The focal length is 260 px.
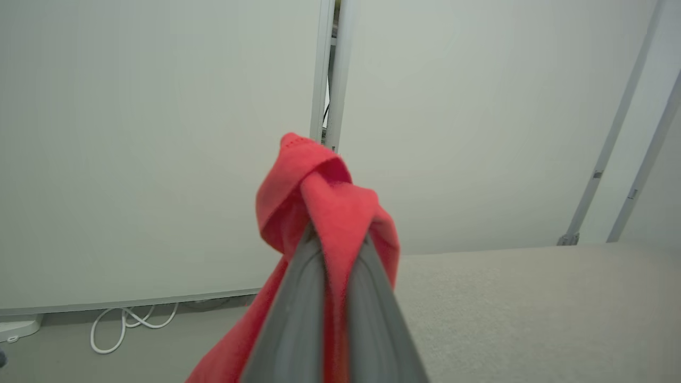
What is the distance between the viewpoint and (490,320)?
1.081 feet

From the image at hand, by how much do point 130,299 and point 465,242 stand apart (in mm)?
1023

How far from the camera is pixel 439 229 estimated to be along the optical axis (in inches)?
33.75

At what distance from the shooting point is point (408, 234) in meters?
0.830

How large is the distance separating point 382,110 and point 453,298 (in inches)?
18.30

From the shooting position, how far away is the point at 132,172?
1.804ft

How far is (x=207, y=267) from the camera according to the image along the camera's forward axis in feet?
2.220

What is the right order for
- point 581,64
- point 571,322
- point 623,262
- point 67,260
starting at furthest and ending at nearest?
point 581,64
point 67,260
point 623,262
point 571,322

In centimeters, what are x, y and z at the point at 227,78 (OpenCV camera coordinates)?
(-23.1, -23.4, 54.1)

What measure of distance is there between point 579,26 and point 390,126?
2.166 feet

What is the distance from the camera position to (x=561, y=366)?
268mm

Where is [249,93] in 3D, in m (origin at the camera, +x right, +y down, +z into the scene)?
(-0.192, -0.211, 0.562)

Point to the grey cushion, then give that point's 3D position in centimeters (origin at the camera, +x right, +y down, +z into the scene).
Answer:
(531,298), at (28.9, 16.1, 37.4)

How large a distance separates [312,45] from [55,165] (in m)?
0.585

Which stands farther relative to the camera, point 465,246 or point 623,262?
point 465,246

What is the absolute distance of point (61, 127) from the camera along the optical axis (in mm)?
485

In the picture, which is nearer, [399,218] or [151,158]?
[151,158]

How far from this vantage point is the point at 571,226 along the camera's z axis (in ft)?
3.439
